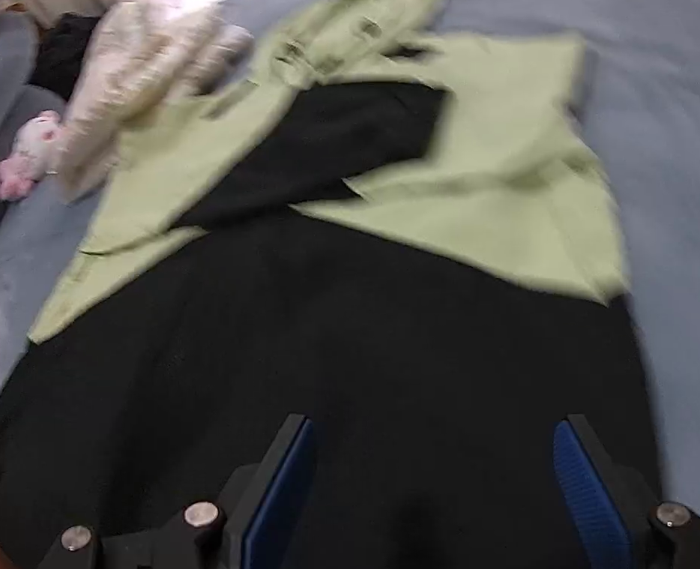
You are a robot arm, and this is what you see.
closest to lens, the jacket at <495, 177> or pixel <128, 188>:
jacket at <495, 177>
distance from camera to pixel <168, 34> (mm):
615
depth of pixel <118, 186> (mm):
535
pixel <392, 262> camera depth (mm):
273
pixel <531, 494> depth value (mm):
155
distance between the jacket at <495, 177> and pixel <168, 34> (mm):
616
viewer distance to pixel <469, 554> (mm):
150
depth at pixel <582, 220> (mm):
227
